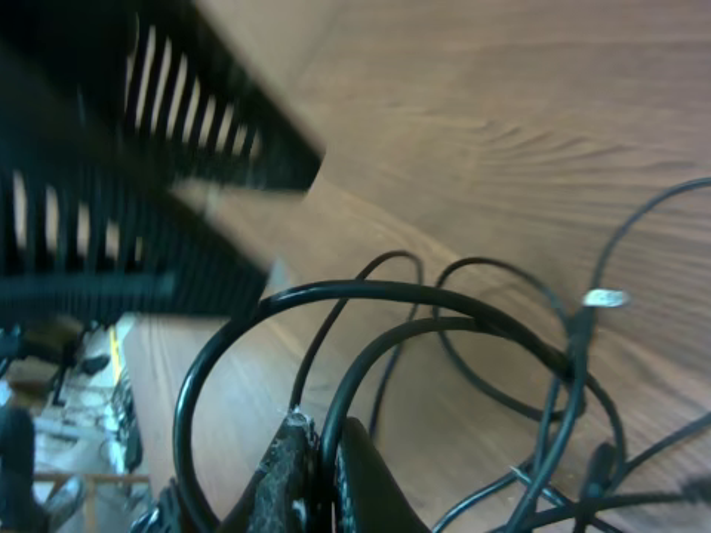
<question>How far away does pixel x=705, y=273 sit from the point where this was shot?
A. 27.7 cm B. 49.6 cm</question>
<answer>A</answer>
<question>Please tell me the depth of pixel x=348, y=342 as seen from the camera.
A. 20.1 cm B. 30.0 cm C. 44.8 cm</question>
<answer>C</answer>
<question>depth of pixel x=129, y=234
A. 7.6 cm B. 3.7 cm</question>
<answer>A</answer>
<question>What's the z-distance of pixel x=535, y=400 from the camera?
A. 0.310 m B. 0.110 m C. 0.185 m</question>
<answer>A</answer>
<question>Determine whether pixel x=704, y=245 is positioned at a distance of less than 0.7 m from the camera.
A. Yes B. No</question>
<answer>A</answer>
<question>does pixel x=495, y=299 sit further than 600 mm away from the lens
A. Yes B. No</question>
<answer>B</answer>
